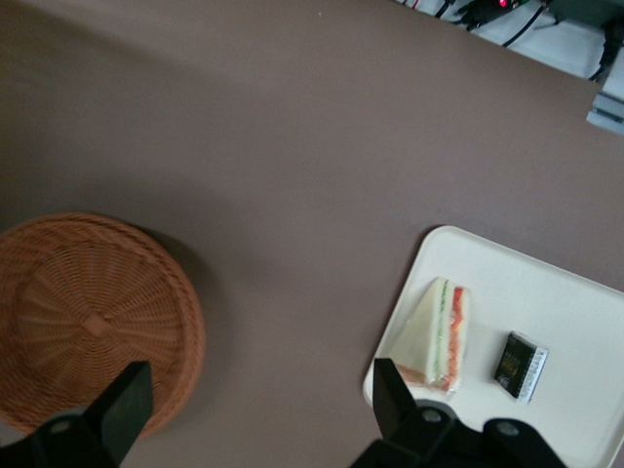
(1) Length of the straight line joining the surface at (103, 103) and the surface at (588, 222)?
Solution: 64.4 cm
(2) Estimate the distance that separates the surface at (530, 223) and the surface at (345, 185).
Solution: 25.1 cm
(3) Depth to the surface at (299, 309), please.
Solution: 50.6 cm
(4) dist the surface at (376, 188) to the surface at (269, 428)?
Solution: 36.0 cm
